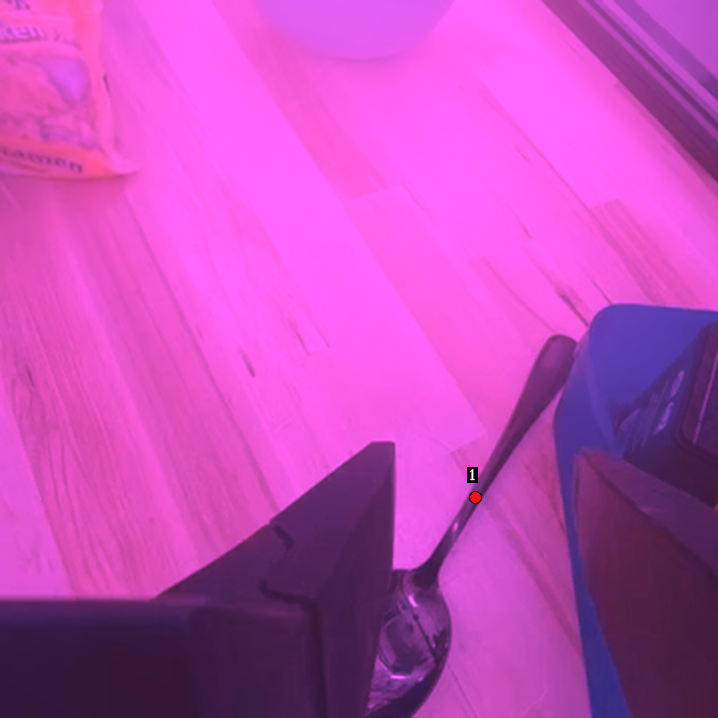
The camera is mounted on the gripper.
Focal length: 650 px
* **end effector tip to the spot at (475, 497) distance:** 17.1 cm.
